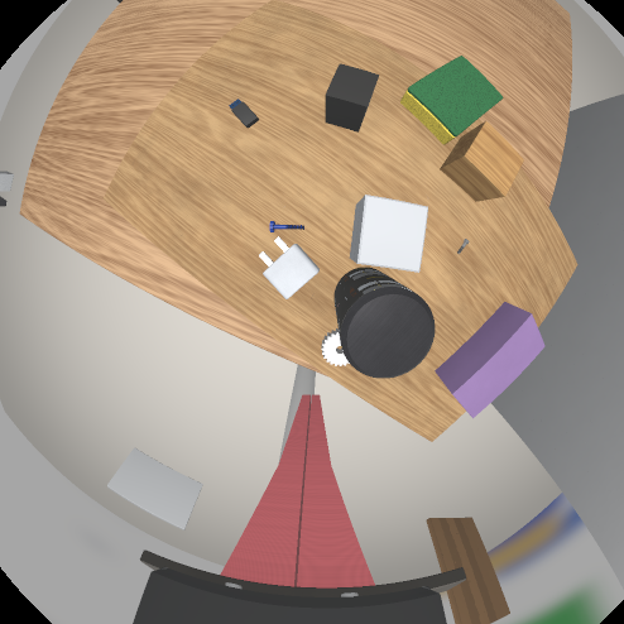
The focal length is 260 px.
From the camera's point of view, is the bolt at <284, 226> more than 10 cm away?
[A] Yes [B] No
A
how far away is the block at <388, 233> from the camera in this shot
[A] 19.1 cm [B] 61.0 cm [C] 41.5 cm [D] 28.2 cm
A
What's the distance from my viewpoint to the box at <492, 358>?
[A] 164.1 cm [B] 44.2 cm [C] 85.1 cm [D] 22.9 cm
D
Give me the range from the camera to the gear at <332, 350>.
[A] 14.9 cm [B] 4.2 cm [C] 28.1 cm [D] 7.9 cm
C
